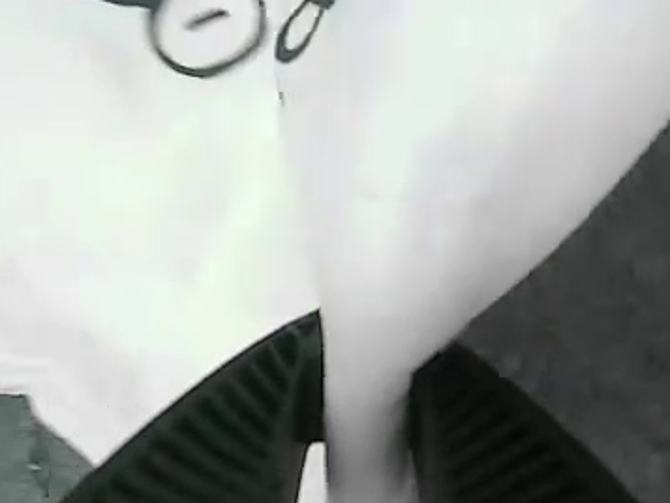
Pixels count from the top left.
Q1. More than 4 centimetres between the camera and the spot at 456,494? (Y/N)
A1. Y

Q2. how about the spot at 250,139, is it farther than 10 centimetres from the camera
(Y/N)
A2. Y

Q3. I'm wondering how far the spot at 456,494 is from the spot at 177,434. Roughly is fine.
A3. 3 centimetres

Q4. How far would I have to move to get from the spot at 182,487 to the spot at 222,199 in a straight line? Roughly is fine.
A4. 12 centimetres

